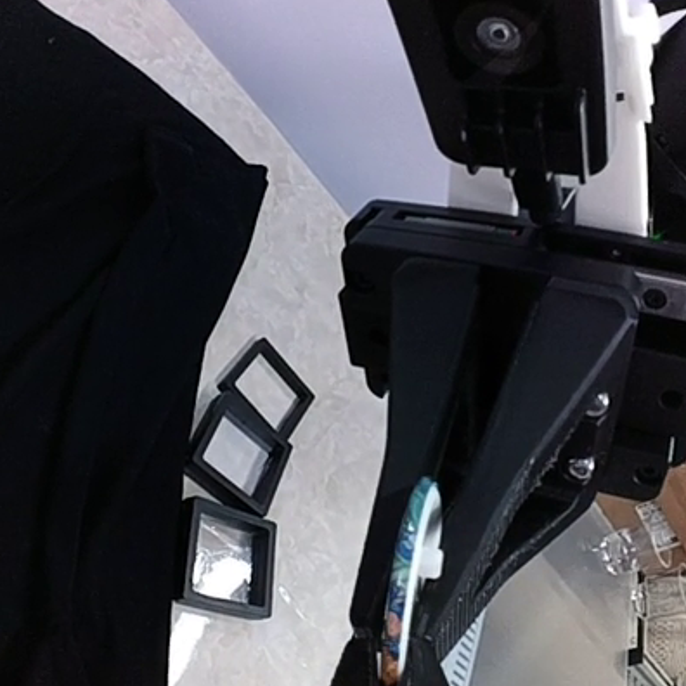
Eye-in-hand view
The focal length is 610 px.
[INFO] EE-frame delta to the garment at (38, 226): Left: 23.1 cm, up: 0.9 cm, forward: 30.7 cm
